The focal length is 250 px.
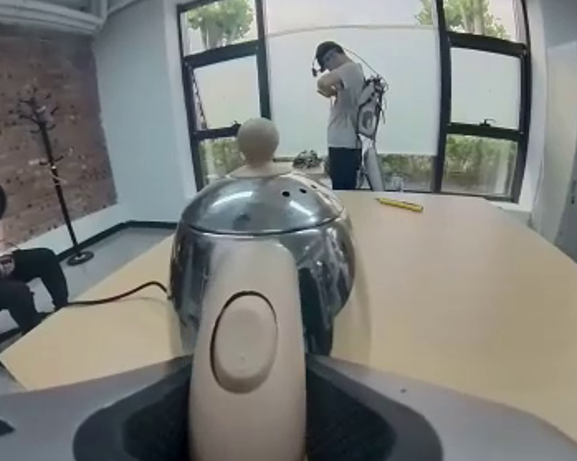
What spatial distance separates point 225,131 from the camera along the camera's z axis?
254.8cm

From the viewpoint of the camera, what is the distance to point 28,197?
5.340ft

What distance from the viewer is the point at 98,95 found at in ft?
7.516

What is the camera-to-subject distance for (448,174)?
227.0 centimetres

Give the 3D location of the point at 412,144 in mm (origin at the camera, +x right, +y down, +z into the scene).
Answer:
(1201, -819, 2249)

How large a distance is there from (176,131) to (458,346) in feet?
9.254

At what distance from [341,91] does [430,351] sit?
159.6 cm

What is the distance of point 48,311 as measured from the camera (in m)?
1.291

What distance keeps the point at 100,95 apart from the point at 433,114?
12.061 feet

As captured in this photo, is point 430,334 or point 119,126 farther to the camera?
point 119,126

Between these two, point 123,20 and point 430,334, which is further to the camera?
point 123,20

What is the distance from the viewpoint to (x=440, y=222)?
0.655 meters

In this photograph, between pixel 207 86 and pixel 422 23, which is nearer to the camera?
pixel 422 23

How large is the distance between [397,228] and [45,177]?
295.7cm

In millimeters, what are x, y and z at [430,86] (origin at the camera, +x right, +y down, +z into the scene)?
(1341, -1319, 2011)

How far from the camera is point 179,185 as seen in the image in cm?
265.3

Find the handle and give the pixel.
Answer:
(245, 422)

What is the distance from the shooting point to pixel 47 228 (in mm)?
1847
